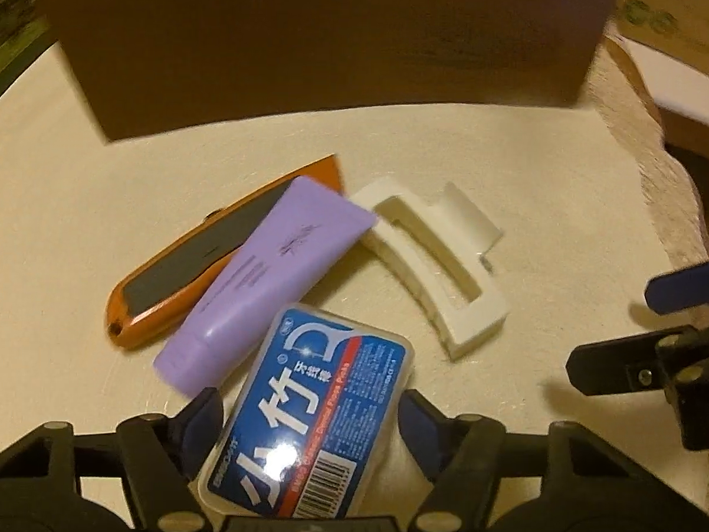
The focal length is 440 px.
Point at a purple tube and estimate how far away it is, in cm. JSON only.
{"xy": [312, 225], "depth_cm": 19.0}
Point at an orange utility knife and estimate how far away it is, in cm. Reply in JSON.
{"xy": [154, 297], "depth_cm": 18.9}
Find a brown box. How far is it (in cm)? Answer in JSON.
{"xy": [207, 30], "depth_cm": 20.3}
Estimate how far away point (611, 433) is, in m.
0.16
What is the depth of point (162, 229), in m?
0.23
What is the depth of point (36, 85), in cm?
32.8
